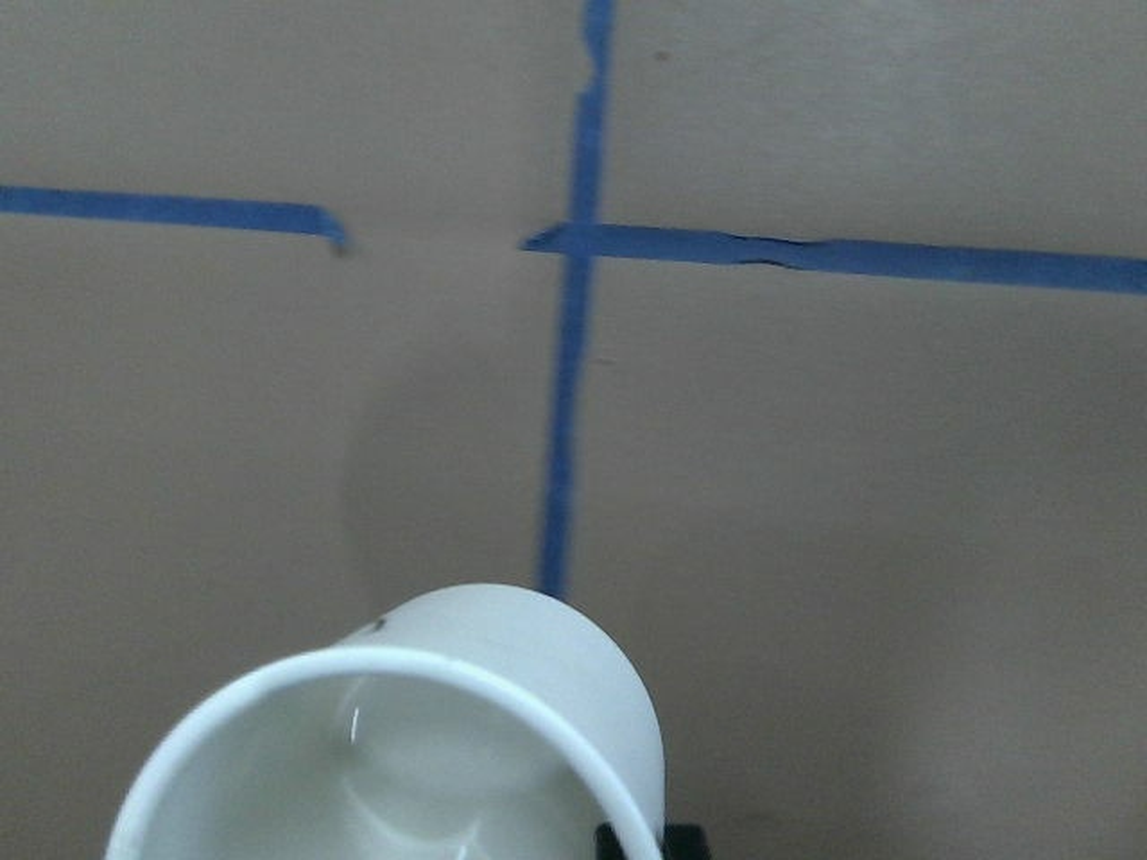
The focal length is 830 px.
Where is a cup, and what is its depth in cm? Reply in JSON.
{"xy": [484, 679], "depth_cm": 15.8}
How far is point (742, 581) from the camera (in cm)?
25.3
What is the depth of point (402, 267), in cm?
27.3
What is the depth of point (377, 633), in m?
0.178
